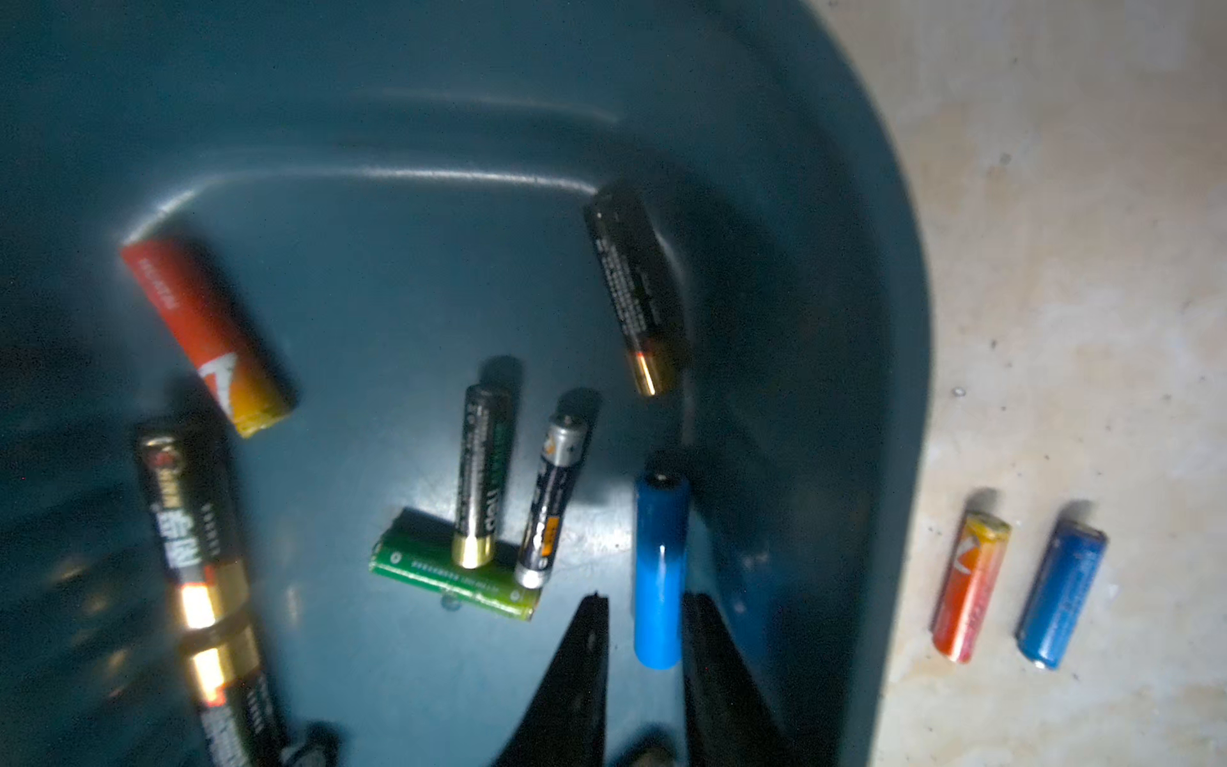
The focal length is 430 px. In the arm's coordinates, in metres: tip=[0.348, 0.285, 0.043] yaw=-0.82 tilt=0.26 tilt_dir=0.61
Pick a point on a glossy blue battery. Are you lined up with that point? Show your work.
Glossy blue battery: at (657, 564)
Where the gripper would land: (623, 548)
Gap right in the picture ≈ 0.008 m
Gap up in the picture ≈ 0.003 m
Picture right, in the arm's axes = (cos(yaw), sin(yaw)) = (cos(-0.82), sin(-0.82)) = (0.682, -0.731)
Picture up, in the arm's axes = (-sin(yaw), cos(yaw)) = (0.731, 0.682)
Move = gap right * picture right + gap up * picture up = 0.008 * (0.682, -0.731) + 0.003 * (0.731, 0.682) = (0.008, -0.004) m
New position = tip + move = (0.348, 0.285) + (0.008, -0.004) = (0.356, 0.281) m
Distance to move = sqrt(0.008^2 + (-0.004)^2) = 0.009 m
Lined up (within 0.02 m)? 0.009 < 0.02, so yes
